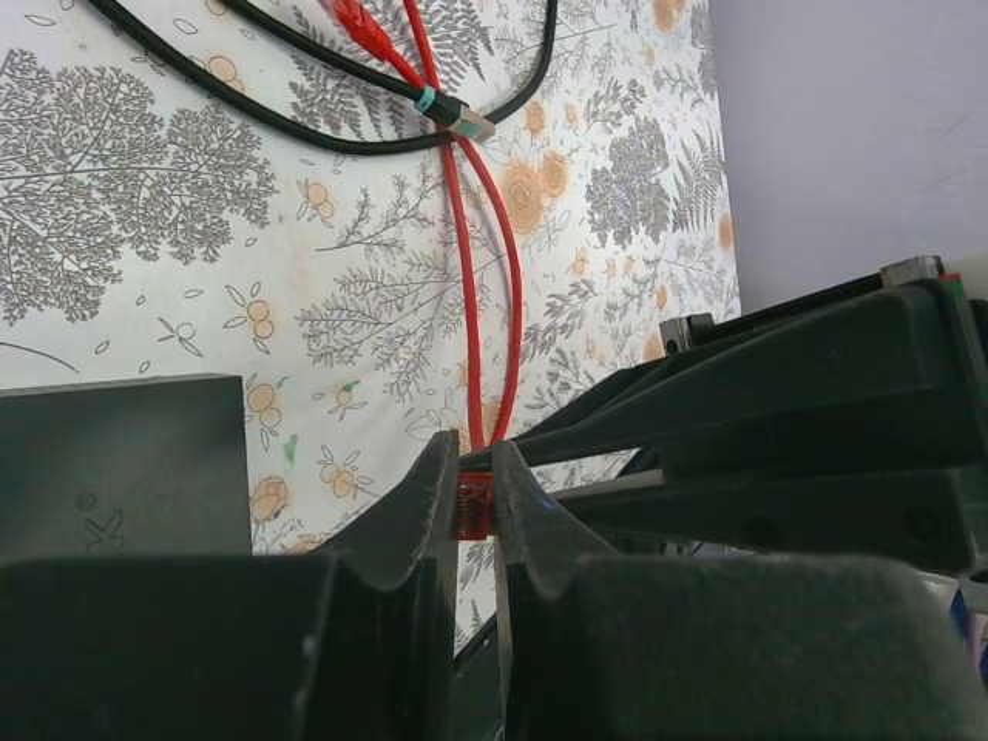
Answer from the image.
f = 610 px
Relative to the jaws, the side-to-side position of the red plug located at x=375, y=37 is 2 inches to the left.
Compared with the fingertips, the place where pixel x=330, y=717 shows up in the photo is lower.
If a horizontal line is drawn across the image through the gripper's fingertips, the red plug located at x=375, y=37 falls above it.
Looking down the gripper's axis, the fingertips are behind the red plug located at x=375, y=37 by 8 inches.
